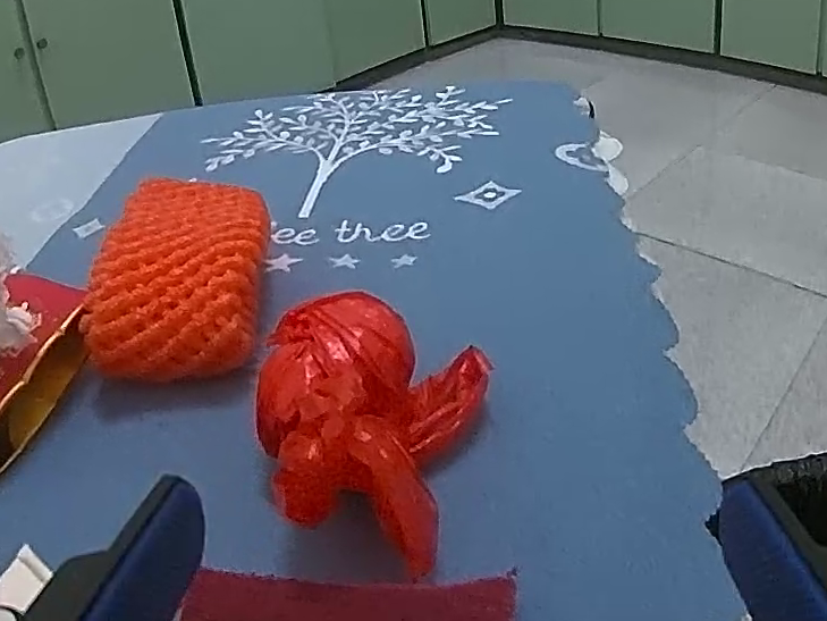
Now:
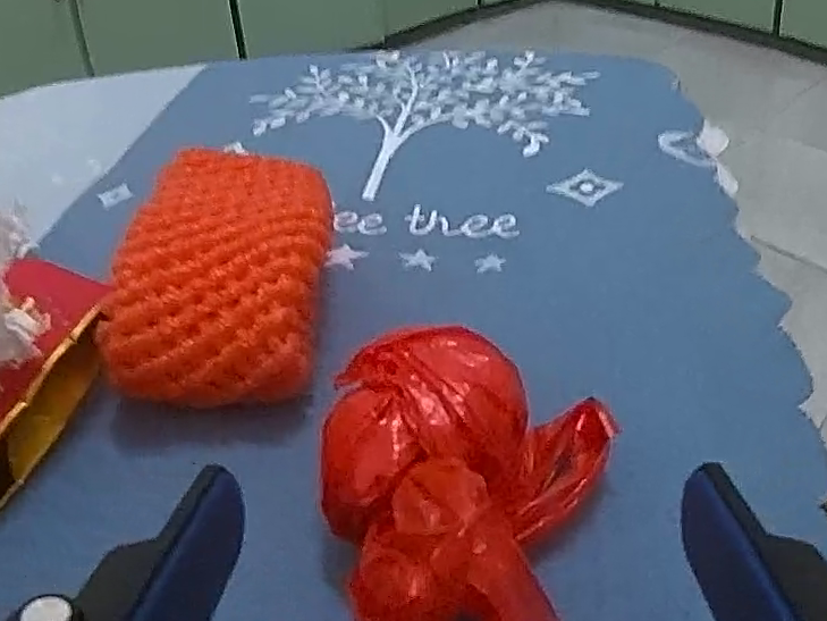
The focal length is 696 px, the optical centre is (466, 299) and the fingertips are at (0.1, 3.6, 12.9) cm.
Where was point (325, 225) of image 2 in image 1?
[262, 233]
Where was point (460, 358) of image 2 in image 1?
[358, 311]
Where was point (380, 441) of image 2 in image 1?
[296, 374]
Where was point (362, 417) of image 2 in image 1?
[284, 360]
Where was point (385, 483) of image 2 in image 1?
[298, 402]
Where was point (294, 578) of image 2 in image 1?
[238, 497]
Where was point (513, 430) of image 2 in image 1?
[398, 362]
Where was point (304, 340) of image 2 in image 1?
[247, 322]
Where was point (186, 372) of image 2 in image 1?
[153, 350]
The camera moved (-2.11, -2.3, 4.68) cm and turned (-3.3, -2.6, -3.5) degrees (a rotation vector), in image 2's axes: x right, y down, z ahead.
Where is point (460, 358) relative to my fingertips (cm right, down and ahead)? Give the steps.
Match in image 1: (358, 311)
Lens distortion: small
Corrected for the turn = (358, 311) rotated by (3.3, 2.6, 3.5) degrees = (391, 265)
Disparity in y = 265 − 358 = -93 px
Pixels from centre = 265 − 299 = -34 px
Depth = (focal length × move down − pixels from centre × move ahead) ÷ disparity = (696 × (-2.3) − (-34) × 4.68) ÷ (-93) = (-1600.8 − (-159.12)) ÷ (-93) = -1441.68 ÷ (-93) = 15.5 cm
Right of the camera = (x − centre x) × depth ÷ focal length = (460 − 466) × 15.5 ÷ 696 = -0.1 cm
Down from the camera = (y − centre y) × depth ÷ focal length = (358 − 299) × 15.5 ÷ 696 = 1.3 cm
Offset = (right, down, depth) − fingertips = (-0.1, 1.3, 15.5) − (0.1, 3.6, 12.9) = (-0.2, -2.3, 2.6) cm
Between the fingers? no
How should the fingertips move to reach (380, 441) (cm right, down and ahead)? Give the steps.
Match in image 1: (296, 374)
Lens distortion: small
Corrected for the turn = (296, 374) rotated by (3.3, 2.6, 3.5) degrees = (327, 324)
Disparity in y = 324 − 441 = -117 px
Pixels from centre = 324 − 299 = 25 px
Depth = (focal length × move down − pixels from centre × move ahead) ÷ disparity = (696 × (-2.3) − 25 × 4.68) ÷ (-117) = (-1600.8 − 117) ÷ (-117) = -1717.8 ÷ (-117) = 14.7 cm
Right of the camera = (x − centre x) × depth ÷ focal length = (380 − 466) × 14.7 ÷ 696 = -1.8 cm
Down from the camera = (y − centre y) × depth ÷ focal length = (441 − 299) × 14.7 ÷ 696 = 3.0 cm
Offset = (right, down, depth) − fingertips = (-1.8, 3.0, 14.7) − (0.1, 3.6, 12.9) = (-1.9, -0.6, 1.8) cm
Between the fingers? no
